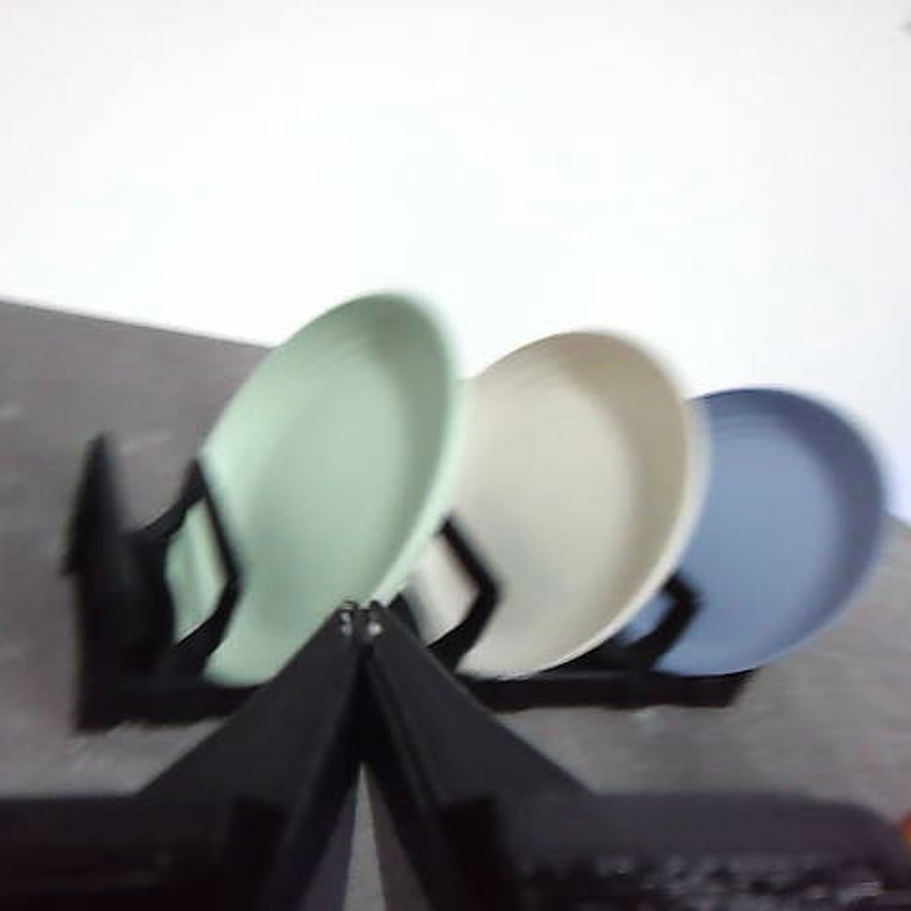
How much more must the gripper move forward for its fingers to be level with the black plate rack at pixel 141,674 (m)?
roughly 0.207 meters
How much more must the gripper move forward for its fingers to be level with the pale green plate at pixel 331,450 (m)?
roughly 0.299 meters
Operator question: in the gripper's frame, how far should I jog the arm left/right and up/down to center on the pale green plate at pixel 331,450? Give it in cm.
left by 1.4 centimeters and down by 7.9 centimeters
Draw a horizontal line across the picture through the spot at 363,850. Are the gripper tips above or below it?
above
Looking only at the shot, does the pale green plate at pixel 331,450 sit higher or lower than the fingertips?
higher
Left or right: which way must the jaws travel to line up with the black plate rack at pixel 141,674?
left
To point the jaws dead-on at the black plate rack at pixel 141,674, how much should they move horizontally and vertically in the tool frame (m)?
left by 0.096 meters and down by 0.151 meters
